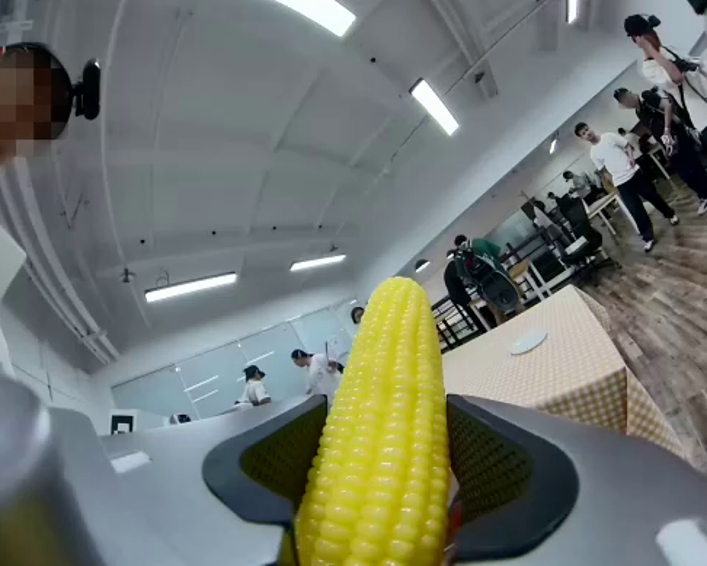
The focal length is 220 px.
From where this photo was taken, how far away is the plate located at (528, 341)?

around 612 mm

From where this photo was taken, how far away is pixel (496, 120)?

around 2787 mm

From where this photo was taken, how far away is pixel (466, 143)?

around 3269 mm

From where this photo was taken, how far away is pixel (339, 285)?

around 5635 mm

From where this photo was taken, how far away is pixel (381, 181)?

around 4210 mm

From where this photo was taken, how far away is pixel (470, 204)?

around 3543 mm

